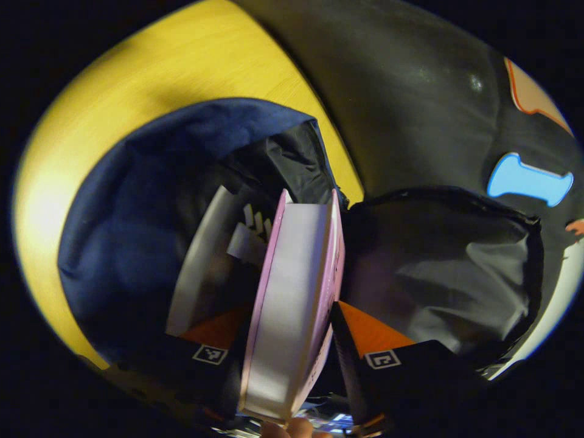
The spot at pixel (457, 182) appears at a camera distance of 300 mm.
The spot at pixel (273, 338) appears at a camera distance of 73 mm.
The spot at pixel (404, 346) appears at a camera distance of 62 mm.
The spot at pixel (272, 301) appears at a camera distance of 82 mm.
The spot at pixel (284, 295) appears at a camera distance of 83 mm.
